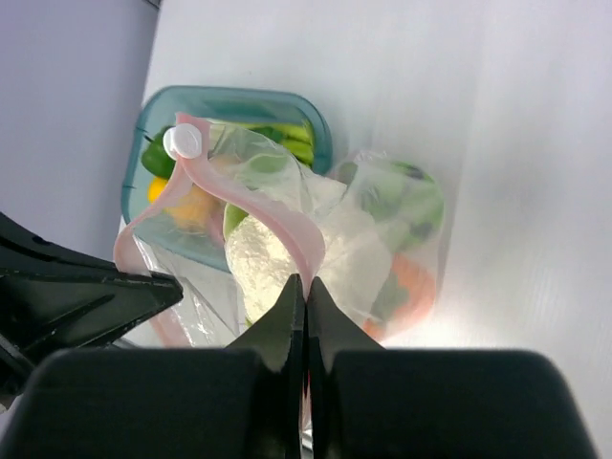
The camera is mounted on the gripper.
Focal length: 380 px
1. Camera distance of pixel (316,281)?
13.4 cm.
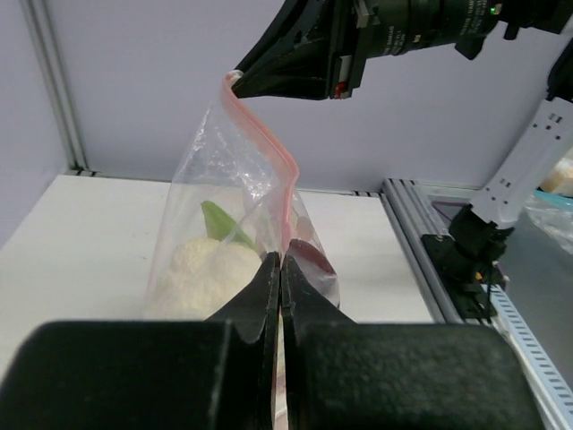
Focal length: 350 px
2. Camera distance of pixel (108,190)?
70.0 cm.
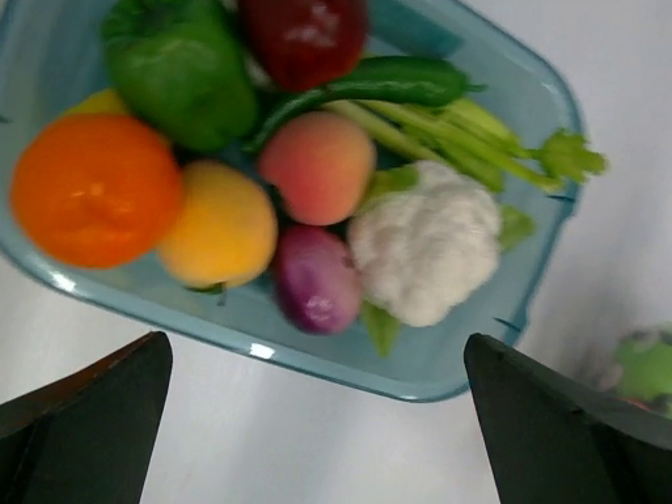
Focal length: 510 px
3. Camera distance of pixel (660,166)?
49.1 cm.
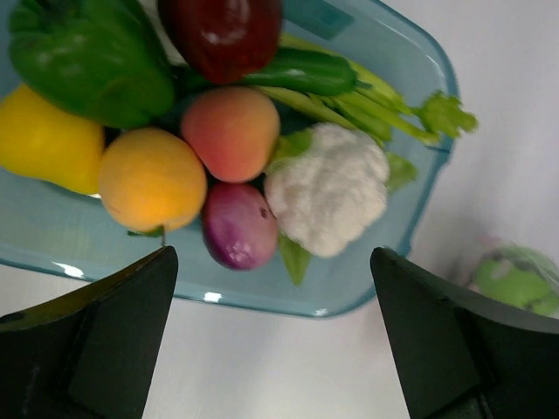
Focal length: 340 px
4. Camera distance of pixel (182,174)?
24.7 cm.
